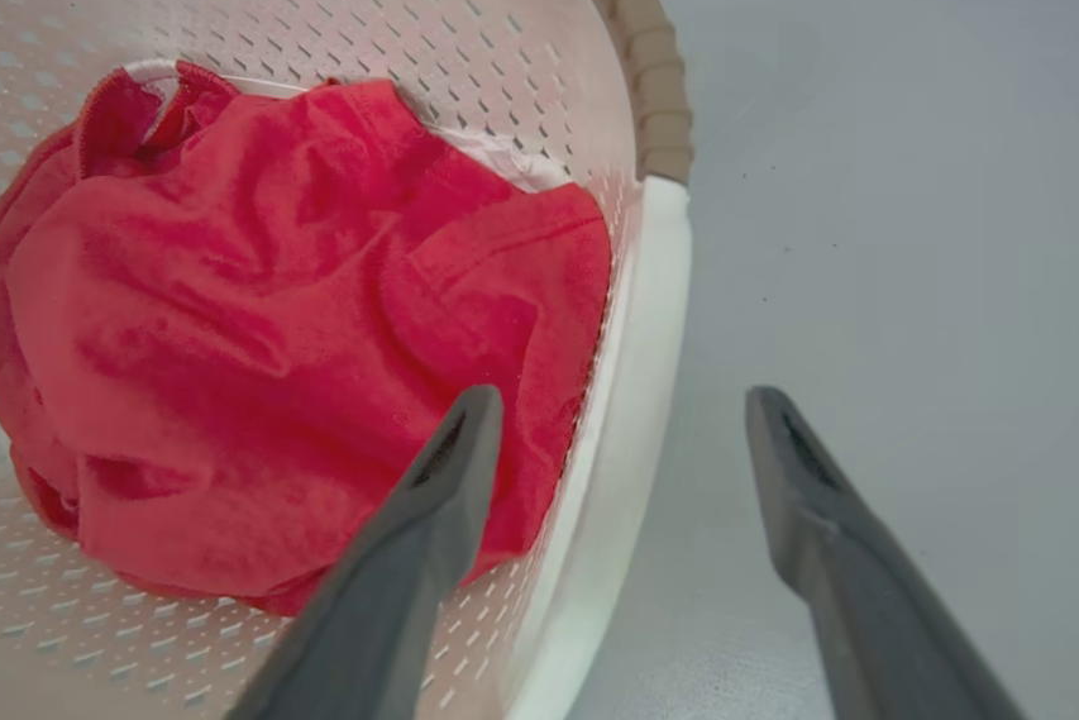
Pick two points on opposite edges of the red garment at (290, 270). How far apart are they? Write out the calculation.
Real span ≈ 19.8 cm
Edge pixels: (232, 596), (324, 87)
Apparent span = √((324 - 232)² + (596 - 87)²) = 517 px
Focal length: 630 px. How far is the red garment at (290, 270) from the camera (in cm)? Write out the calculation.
Distance = focal length × real span / apparent span = 630 × 19.8 / 517 = 24.1 cm
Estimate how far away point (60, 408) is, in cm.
20.5
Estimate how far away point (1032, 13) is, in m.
0.26
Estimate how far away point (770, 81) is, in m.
0.27
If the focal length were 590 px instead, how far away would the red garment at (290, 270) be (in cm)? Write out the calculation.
Distance = focal length × real span / apparent span = 590 × 19.8 / 517 = 22.6 cm
